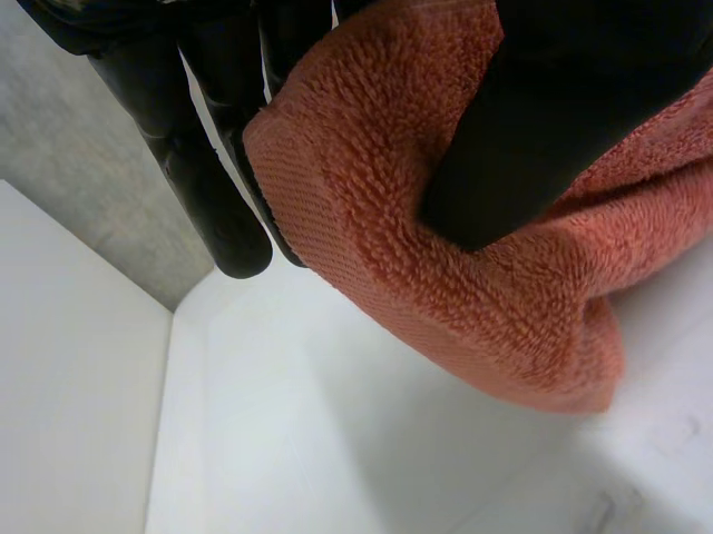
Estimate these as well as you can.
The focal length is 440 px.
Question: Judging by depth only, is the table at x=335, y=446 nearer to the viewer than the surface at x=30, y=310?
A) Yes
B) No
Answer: A)

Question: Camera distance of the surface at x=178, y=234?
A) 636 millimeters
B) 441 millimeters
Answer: A)

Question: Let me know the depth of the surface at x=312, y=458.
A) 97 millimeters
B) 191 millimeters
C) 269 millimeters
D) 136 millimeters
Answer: C)

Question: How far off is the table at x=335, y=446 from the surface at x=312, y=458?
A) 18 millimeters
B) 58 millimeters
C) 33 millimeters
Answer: A)

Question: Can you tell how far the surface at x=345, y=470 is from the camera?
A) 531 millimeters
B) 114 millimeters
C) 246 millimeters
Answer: C)

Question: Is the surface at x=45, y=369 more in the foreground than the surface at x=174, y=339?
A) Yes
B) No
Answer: A)

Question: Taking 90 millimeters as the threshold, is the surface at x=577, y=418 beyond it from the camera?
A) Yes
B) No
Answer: A)

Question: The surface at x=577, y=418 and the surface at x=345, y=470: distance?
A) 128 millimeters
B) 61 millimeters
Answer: A)

